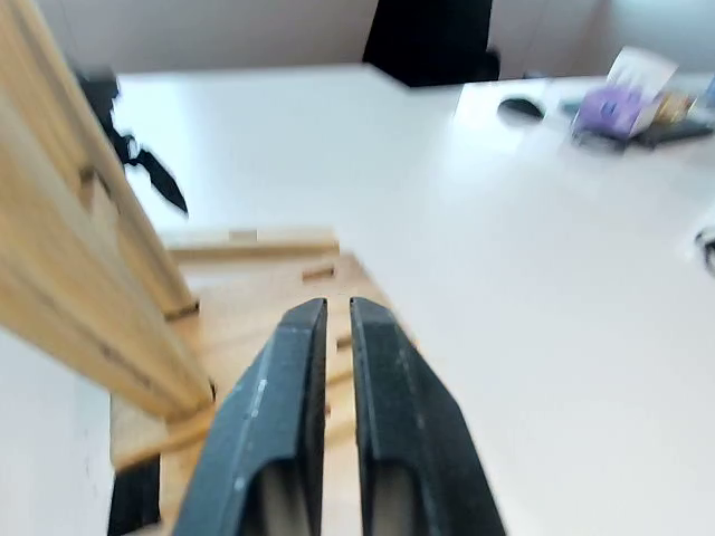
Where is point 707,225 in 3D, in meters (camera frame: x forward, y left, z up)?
(0.449, -0.479, 0.083)

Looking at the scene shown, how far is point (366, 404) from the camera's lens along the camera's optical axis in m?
0.060

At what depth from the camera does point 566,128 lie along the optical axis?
0.623m

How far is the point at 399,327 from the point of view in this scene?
7.7 centimetres

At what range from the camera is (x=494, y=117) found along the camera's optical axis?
63.8 cm

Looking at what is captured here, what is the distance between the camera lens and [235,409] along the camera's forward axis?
2.38 inches

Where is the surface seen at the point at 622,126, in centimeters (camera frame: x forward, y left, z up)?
(60.3, -48.5, 28.6)

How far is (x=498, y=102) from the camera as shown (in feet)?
2.261

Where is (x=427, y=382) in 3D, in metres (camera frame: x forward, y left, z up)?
(0.064, -0.014, -0.018)

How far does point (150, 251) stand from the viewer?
223 mm

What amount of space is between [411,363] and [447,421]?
0.012 m

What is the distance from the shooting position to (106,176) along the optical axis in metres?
0.185

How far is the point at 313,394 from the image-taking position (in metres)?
0.063
